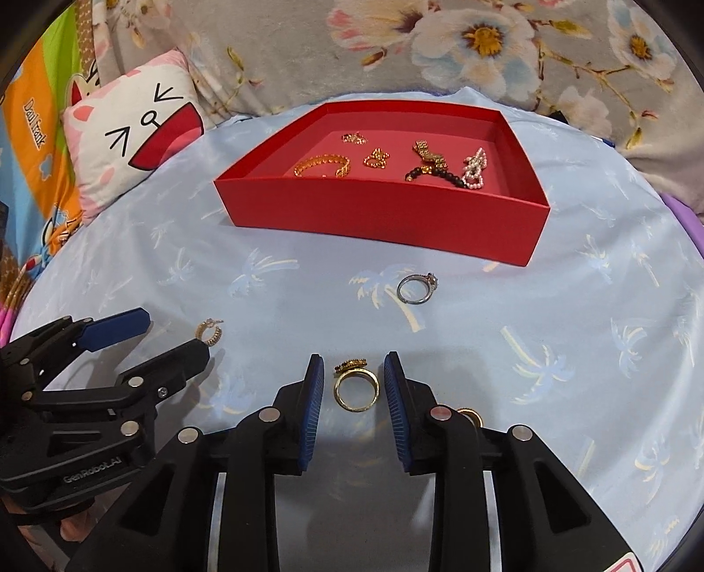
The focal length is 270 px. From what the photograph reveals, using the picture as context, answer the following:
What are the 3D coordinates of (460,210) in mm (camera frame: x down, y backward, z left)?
(-49, -144, -62)

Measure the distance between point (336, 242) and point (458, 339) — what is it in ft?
0.349

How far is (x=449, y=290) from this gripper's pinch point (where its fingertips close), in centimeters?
7.3

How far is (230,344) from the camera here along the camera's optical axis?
145 mm

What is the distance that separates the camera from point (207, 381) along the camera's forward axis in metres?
0.130

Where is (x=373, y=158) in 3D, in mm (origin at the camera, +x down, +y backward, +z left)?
(-150, -271, -22)

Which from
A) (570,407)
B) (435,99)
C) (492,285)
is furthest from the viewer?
(435,99)

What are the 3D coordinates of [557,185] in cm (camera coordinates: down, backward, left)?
(-11.9, -21.6, -22.0)

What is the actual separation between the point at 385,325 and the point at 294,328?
0.050m

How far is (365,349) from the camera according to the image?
13.6cm

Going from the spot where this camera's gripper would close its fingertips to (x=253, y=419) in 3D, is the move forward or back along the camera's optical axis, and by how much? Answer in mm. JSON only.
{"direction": "back", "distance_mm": 56}

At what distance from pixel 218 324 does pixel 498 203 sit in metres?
0.181

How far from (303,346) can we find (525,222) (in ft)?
0.474

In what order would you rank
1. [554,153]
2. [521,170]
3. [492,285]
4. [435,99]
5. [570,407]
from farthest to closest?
1. [435,99]
2. [554,153]
3. [521,170]
4. [492,285]
5. [570,407]

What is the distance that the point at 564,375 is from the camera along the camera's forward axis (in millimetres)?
108

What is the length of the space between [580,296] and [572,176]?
0.642ft

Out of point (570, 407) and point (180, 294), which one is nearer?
point (570, 407)

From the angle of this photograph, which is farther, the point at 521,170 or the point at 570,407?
the point at 521,170

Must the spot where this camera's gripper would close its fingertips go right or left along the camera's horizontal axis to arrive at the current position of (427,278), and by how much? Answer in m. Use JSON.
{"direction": "right", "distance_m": 0.043}

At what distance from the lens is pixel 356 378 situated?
0.414 ft

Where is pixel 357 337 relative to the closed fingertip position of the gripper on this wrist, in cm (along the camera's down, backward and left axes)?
(-1.5, -1.2, -0.1)

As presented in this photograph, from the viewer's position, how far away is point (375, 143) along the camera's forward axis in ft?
0.983

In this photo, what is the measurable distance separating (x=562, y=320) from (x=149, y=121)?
694 mm

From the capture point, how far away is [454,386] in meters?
0.117

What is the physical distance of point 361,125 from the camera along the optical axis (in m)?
0.330

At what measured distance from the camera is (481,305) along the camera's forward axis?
5.67 inches
